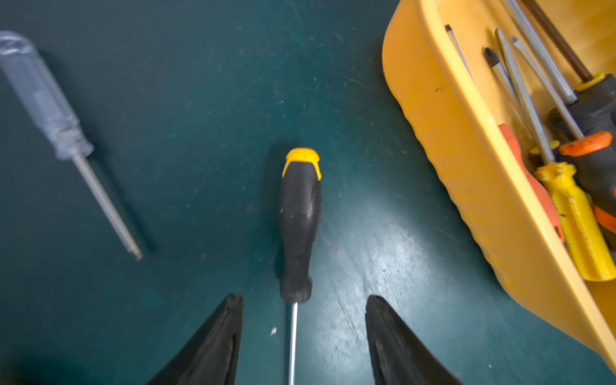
**Can the camera see the black-handled screwdriver right now?**
Yes.

**Compute the depth of the surface at (85, 310) in camera coordinates. Measure in cm.**
The distance between the camera and the surface at (85, 310) comes out to 13.8 cm.

